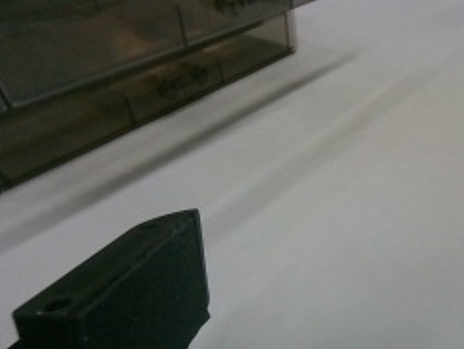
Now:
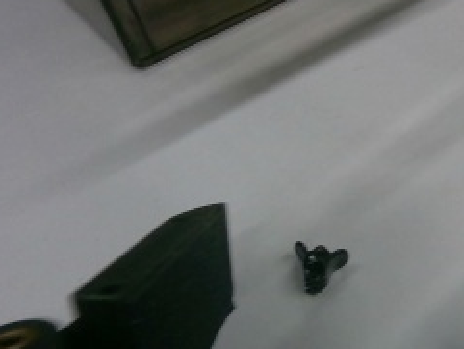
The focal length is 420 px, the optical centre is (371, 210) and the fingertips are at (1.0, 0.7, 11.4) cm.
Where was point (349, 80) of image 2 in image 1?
[177, 180]
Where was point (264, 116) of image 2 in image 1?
[101, 216]
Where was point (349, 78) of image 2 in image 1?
[177, 179]
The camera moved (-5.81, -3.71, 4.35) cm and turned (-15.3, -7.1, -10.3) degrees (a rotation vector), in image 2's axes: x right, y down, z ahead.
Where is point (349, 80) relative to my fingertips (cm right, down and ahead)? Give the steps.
Same point in image 1: (177, 180)
Lens distortion: small
Corrected for the turn = (177, 180) rotated by (15.3, 7.1, 10.3) degrees = (245, 36)
Shift in x = 245 - 349 = -104 px
Pixels from centre = 245 - 371 = -126 px
Depth = (focal length * move right - pixels from centre * move ahead) / shift = (420 * (-5.81) - (-126) * 4.35) / (-104) = (-2440.2 - (-548.1)) / (-104) = -1892.1 / (-104) = 18.2 cm
Right of the camera = (x - centre x) * depth / focal length = (349 - 371) * 18.2 / 420 = -1.0 cm
Down from the camera = (y - centre y) * depth / focal length = (80 - 210) * 18.2 / 420 = -5.6 cm
Offset = (right, down, depth) - fingertips = (-1.0, -5.6, 18.2) - (1.0, 0.7, 11.4) = (-2.0, -6.3, 6.8) cm
Between the fingers? no
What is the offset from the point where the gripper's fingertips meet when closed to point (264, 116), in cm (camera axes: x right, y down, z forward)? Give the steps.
Same point in image 1: (101, 216)
Lens distortion: small
Corrected for the turn = (101, 216) rotated by (15.3, 7.1, 10.3) degrees = (172, 62)
Shift in x = 172 - 264 = -92 px
Pixels from centre = 172 - 371 = -199 px
Depth = (focal length * move right - pixels from centre * move ahead) / shift = (420 * (-5.81) - (-199) * 4.35) / (-92) = (-2440.2 - (-865.65)) / (-92) = -1574.55 / (-92) = 17.1 cm
Right of the camera = (x - centre x) * depth / focal length = (264 - 371) * 17.1 / 420 = -4.4 cm
Down from the camera = (y - centre y) * depth / focal length = (116 - 210) * 17.1 / 420 = -3.8 cm
Offset = (right, down, depth) - fingertips = (-4.4, -3.8, 17.1) - (1.0, 0.7, 11.4) = (-5.4, -4.5, 5.7) cm
Between the fingers? no
